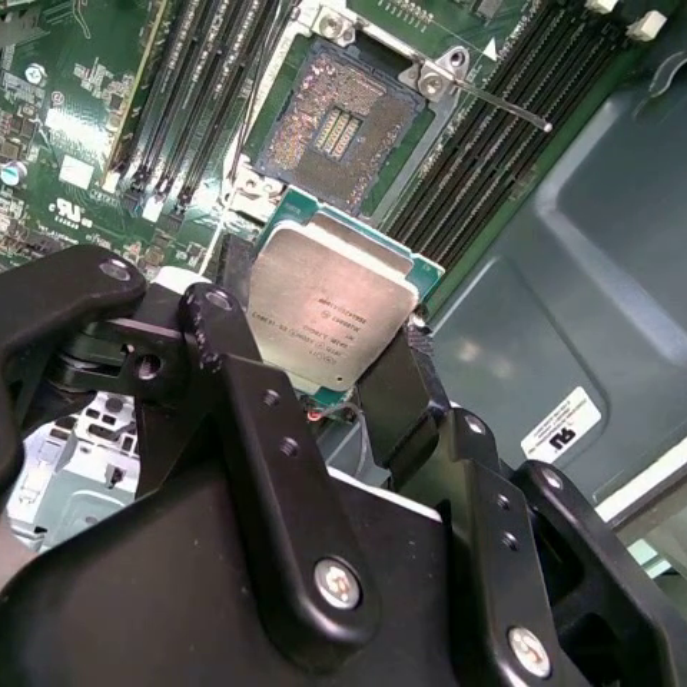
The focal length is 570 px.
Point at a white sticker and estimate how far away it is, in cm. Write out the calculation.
Location: (568, 422)
Edge pixels: (548, 416), (574, 443)
Span in the image = √((574 − 548)² + (443 − 416)²) = 37 px
Real span ≈ 1.3 cm
Distance = focal length × real span ÷ span in the image = 570 × 1.3 ÷ 37 = 20.0 cm
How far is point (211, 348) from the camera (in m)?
0.10
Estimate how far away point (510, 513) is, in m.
0.09
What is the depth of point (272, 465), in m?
0.07
